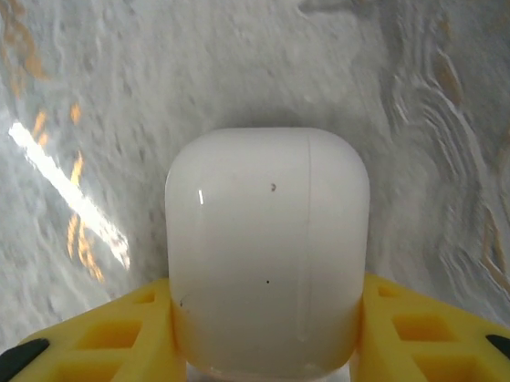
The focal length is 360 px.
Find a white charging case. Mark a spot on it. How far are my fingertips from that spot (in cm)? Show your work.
Where the fingertips would meet: pixel (265, 298), depth ≈ 9.3 cm
White charging case: pixel (266, 204), depth ≈ 7.0 cm
Ahead = object depth - fingertip depth = 7.0 - 9.3 = -2.3 cm
Right of the fingertips ≈ 0.0 cm
Down from the fingertips ≈ -2.7 cm
Distance = √(ahead² + right² + down²) = √((-2.3)² + 0.0² + (-2.7)²) = 3.5 cm
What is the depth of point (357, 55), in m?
0.091
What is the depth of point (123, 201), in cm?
9.3
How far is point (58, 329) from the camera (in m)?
0.068
